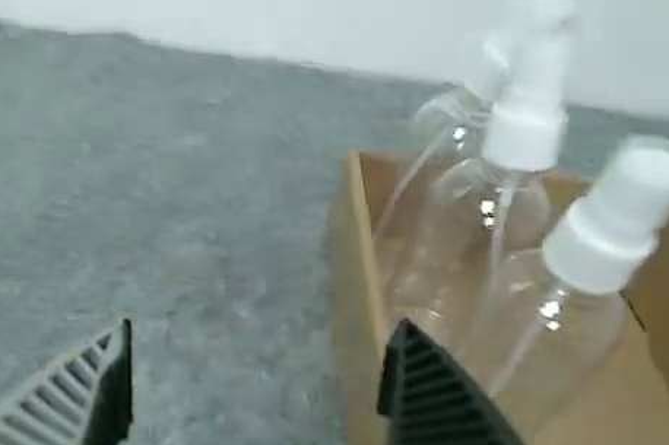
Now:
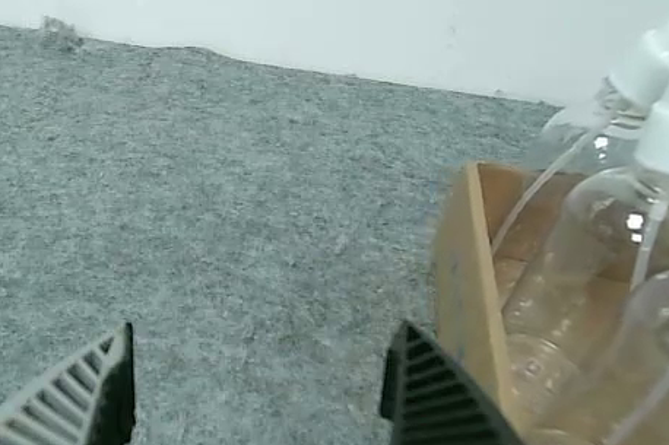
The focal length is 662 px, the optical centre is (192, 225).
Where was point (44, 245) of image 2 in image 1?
out of view
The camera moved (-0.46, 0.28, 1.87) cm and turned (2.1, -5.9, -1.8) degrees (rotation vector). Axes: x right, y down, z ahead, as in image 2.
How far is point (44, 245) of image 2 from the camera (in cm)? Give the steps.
Match in image 1: out of view, so can't triangulate
Estimated depth ≈ 31.6 cm
